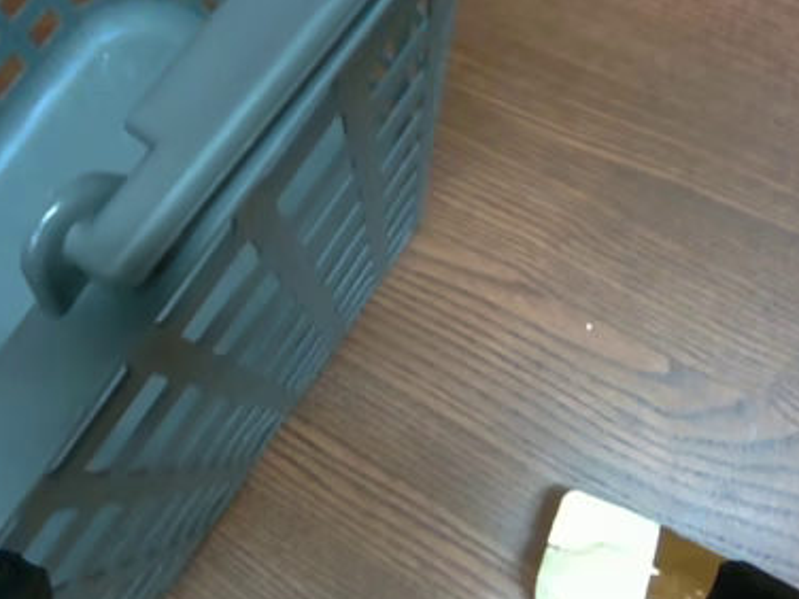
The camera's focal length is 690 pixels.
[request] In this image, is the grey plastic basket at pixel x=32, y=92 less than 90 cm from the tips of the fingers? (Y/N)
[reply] Y
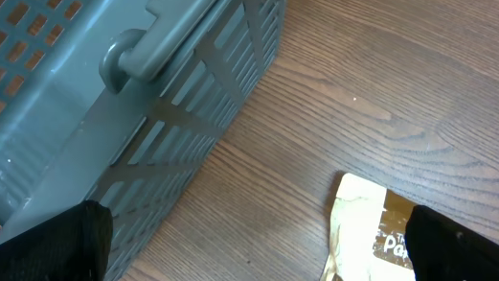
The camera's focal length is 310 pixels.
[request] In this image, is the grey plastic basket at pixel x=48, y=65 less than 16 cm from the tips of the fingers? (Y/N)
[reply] N
